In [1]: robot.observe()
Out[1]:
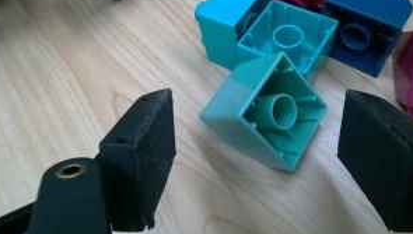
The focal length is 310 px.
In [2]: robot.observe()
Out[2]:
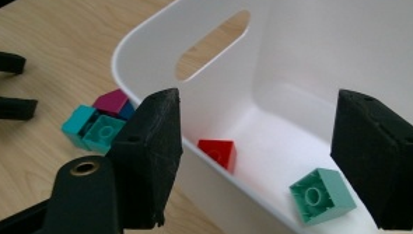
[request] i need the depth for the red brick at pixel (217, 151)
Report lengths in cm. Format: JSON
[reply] {"estimate_cm": 23.9}
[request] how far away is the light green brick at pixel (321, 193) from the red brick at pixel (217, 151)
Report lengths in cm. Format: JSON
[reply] {"estimate_cm": 8.3}
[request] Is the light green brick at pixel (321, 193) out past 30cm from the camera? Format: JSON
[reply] {"estimate": false}
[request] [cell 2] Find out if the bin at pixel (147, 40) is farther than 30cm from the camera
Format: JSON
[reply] {"estimate": false}
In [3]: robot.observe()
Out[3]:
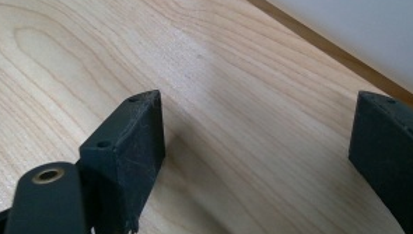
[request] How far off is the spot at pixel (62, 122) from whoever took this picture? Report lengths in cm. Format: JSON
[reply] {"estimate_cm": 11.6}
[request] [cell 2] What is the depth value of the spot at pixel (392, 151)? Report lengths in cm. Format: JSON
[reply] {"estimate_cm": 6.9}
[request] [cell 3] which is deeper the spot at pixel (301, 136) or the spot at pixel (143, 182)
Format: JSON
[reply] {"estimate": "spot at pixel (301, 136)"}
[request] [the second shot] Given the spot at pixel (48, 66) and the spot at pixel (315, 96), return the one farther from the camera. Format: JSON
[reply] {"estimate": "spot at pixel (48, 66)"}
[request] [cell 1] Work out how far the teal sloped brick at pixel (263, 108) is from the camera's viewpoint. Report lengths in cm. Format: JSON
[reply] {"estimate_cm": 10.8}
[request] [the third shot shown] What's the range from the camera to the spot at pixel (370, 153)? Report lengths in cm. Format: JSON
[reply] {"estimate_cm": 7.9}
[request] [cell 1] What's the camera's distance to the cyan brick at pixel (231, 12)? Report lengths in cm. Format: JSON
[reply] {"estimate_cm": 12.3}
